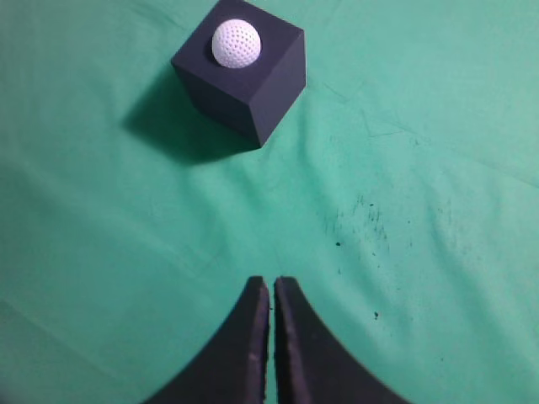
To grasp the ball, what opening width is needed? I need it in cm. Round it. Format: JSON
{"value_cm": 4}

